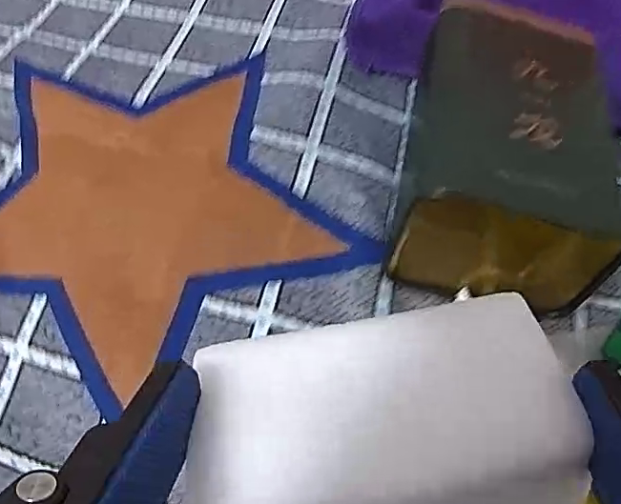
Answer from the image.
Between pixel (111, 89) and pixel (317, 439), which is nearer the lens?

Pixel (317, 439)

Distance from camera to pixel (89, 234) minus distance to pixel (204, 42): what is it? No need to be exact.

-63 mm

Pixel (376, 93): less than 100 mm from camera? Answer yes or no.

No

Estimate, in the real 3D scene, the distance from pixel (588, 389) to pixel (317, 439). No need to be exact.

53 mm

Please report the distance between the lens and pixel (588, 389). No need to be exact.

102 mm

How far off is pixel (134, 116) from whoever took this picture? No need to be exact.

253 mm

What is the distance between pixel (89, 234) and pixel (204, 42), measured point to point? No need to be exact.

123 mm

